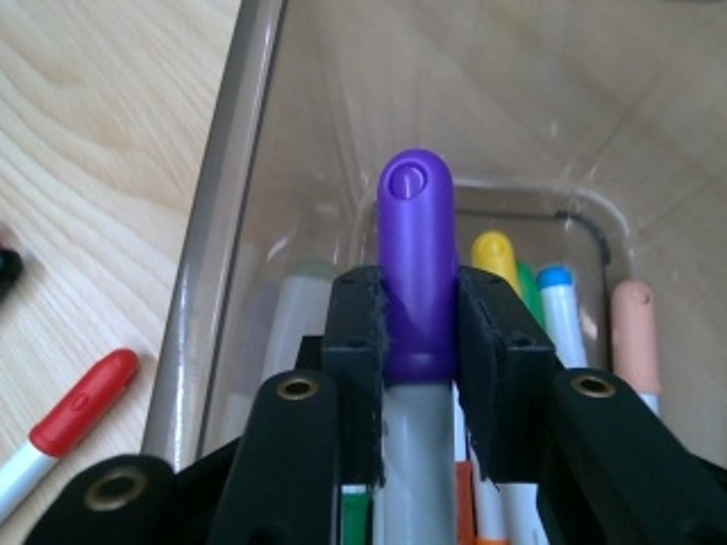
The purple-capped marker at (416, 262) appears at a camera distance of 0.109 meters.
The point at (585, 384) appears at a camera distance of 0.071 meters.
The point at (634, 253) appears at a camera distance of 0.222 meters.
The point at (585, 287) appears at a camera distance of 0.218 meters.
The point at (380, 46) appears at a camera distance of 0.261 meters.
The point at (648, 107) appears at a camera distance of 0.243 meters.
